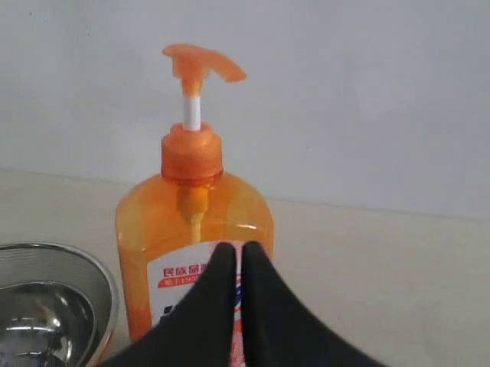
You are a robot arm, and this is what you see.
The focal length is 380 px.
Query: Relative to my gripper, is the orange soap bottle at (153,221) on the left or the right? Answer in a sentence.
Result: In this image, the orange soap bottle at (153,221) sits on the gripper's left.
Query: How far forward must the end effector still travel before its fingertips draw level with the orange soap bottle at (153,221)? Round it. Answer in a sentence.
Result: The along-axis distance from the fingertips to the orange soap bottle at (153,221) works out to 3 inches.
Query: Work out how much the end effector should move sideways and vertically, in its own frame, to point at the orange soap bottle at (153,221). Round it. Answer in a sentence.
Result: Move the gripper 2 inches to the left and 1 inch down.
